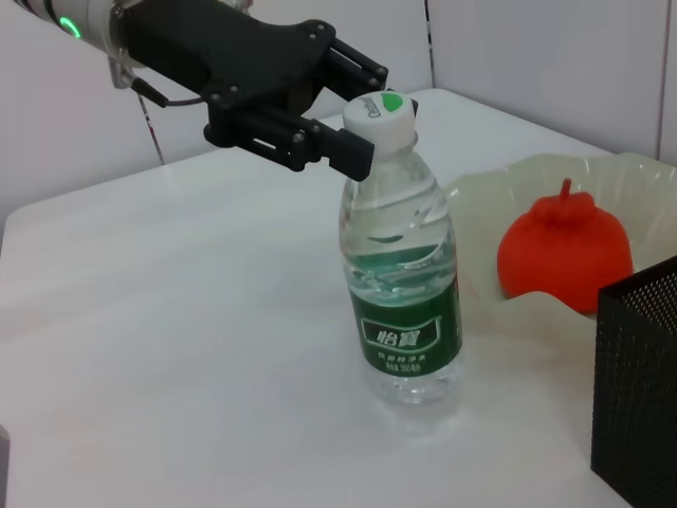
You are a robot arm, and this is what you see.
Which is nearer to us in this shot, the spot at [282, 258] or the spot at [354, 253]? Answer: The spot at [354, 253], by the look of it.
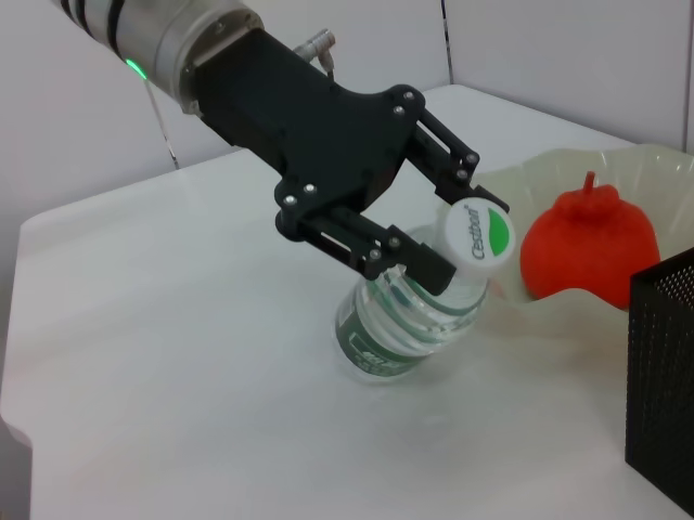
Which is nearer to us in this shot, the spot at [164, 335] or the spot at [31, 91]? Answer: The spot at [164, 335], by the look of it.
